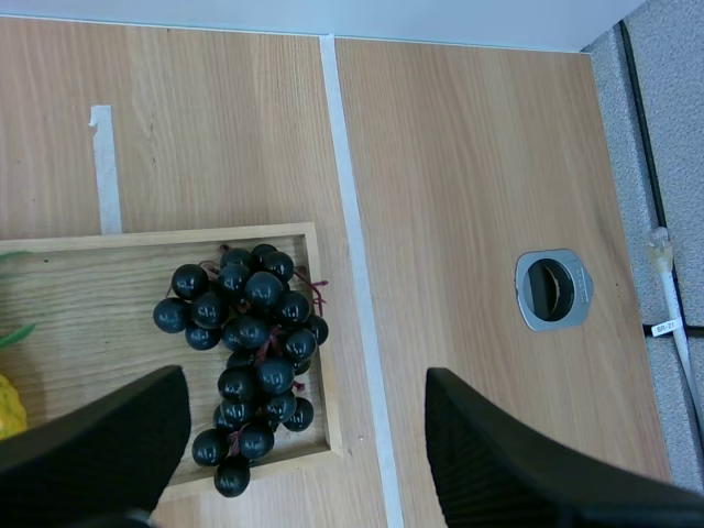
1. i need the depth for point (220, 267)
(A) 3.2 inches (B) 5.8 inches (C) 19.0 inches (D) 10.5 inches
D
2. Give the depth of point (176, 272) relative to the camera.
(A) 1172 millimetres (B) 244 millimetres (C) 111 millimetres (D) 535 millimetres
B
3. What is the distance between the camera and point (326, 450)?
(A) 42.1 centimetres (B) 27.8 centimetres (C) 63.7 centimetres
B
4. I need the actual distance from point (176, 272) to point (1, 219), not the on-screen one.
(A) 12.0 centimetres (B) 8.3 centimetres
A
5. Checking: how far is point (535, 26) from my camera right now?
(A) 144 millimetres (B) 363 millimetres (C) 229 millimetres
B
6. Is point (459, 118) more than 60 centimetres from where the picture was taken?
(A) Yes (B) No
B
